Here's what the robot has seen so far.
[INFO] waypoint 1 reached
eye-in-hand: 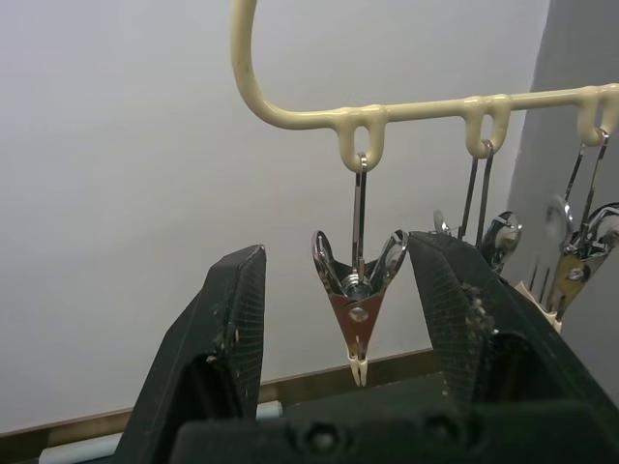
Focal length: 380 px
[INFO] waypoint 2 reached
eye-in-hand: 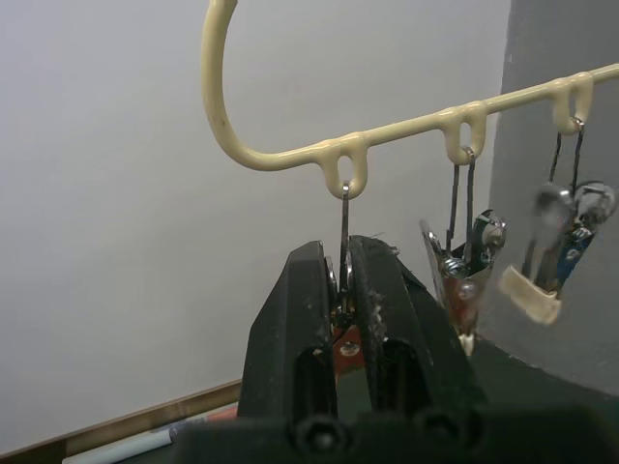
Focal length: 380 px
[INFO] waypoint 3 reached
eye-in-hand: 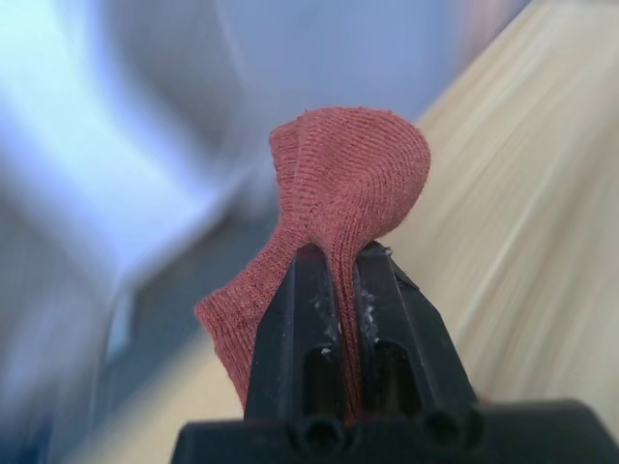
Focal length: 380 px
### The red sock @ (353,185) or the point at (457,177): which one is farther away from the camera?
point at (457,177)

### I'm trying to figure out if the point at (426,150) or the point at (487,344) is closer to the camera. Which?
point at (426,150)

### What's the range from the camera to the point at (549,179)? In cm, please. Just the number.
24.7

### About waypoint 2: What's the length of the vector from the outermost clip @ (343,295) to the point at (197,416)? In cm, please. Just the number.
99.5

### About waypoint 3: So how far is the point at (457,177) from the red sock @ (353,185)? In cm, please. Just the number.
18.7

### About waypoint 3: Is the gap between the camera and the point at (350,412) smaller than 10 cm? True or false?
True

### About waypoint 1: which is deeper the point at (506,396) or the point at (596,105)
point at (596,105)

